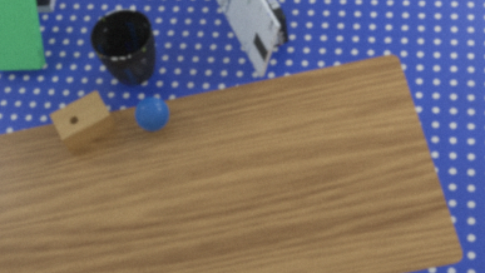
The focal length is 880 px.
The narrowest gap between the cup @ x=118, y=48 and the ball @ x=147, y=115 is 0.037 m.
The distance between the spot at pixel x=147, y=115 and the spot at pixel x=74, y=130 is 0.093 m.
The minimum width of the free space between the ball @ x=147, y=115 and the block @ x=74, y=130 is 0.029 m.
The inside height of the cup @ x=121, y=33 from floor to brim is 0.072 m.
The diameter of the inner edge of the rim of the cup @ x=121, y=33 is 0.076 m.
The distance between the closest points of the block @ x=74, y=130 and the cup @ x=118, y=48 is 0.029 m.
